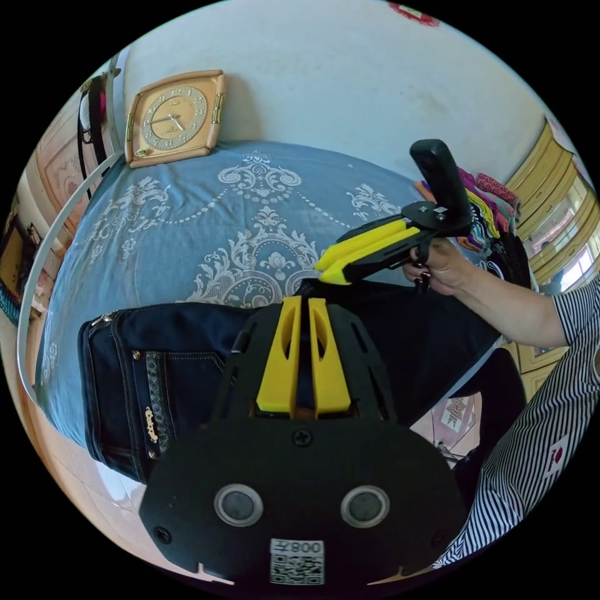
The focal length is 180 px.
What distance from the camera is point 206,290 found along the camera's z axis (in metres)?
0.390

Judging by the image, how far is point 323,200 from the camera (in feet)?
2.072

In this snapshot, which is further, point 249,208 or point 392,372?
point 249,208

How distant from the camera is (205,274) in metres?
0.405

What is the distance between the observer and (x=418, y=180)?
3.591 feet

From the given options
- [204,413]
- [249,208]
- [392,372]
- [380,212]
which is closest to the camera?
[204,413]

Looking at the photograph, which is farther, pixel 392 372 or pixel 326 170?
pixel 326 170

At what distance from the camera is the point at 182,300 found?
0.364 m

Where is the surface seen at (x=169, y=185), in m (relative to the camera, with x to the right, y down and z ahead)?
(-0.545, -0.495, 0.496)

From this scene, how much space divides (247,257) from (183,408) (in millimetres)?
388

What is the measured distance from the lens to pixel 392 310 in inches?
17.82

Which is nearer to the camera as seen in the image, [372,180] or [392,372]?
[392,372]

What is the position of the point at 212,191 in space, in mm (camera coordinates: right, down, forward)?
(-334, -425, 524)

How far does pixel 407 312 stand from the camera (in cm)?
46.3

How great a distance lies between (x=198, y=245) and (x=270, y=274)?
229mm

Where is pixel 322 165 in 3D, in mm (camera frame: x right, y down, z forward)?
(109, -753, 765)

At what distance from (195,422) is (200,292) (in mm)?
288

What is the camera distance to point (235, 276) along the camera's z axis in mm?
422

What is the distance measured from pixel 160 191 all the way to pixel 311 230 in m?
0.638

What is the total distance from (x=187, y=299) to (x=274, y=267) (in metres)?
0.238

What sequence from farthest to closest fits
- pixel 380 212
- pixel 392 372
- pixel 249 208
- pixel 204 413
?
1. pixel 380 212
2. pixel 249 208
3. pixel 392 372
4. pixel 204 413

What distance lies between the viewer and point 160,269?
377 mm

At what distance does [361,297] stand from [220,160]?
0.887 m
